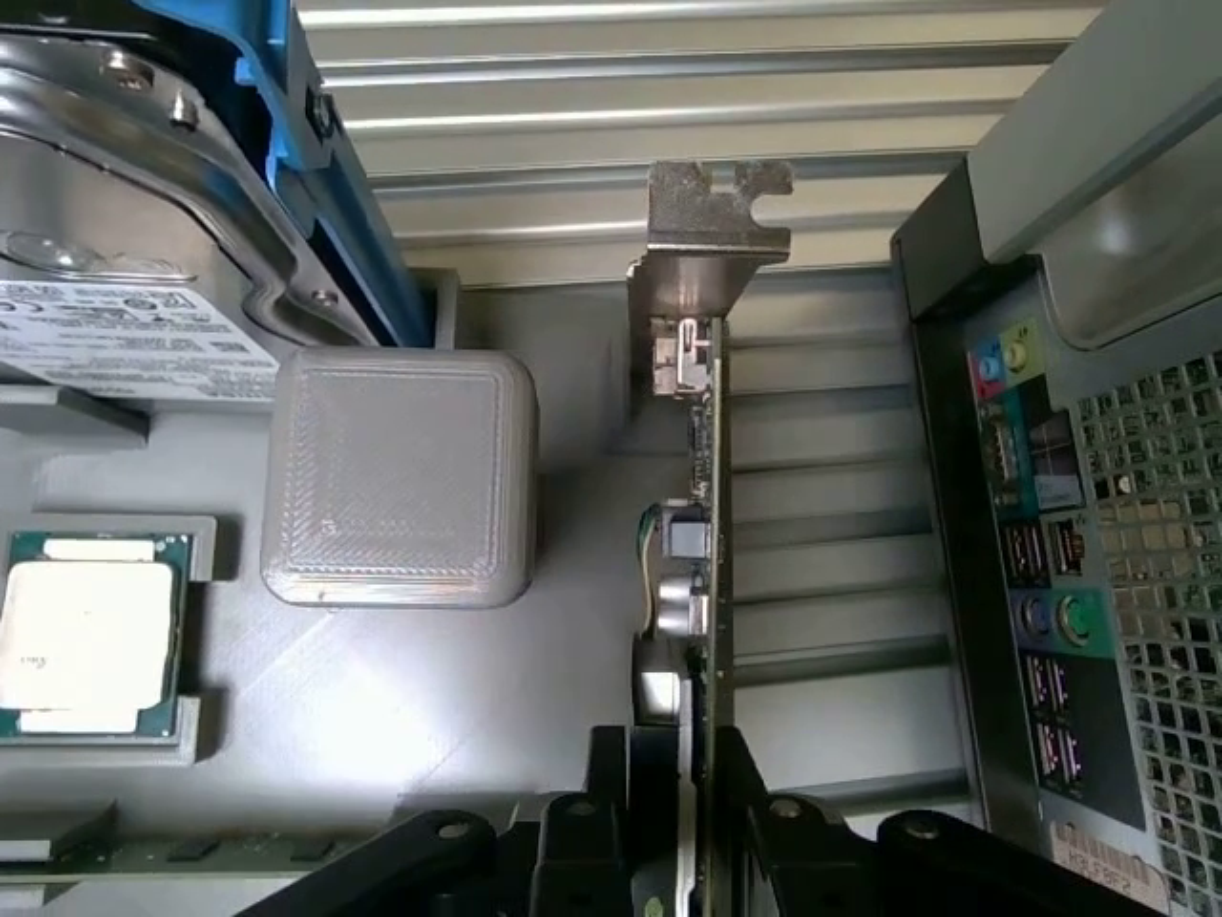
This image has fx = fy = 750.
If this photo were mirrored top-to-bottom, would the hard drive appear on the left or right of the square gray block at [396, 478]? Left.
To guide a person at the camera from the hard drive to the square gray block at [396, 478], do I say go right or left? Right.
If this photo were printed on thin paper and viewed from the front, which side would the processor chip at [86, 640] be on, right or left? Left.
